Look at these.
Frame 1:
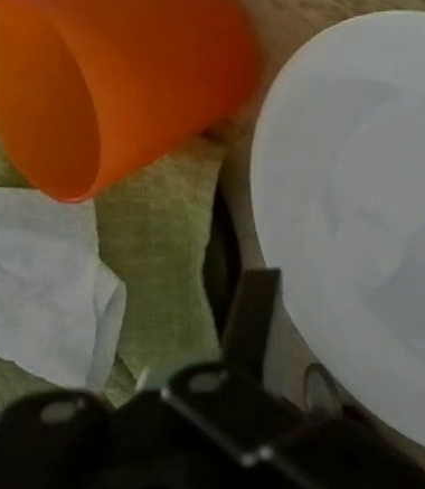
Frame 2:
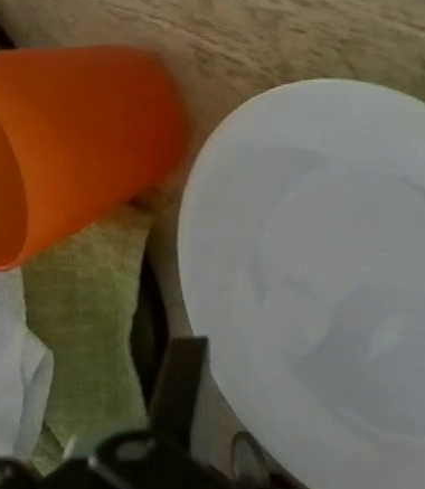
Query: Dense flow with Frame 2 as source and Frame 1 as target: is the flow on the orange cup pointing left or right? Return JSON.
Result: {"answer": "right"}
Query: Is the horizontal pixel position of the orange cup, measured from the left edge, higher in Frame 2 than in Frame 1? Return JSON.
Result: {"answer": "no"}
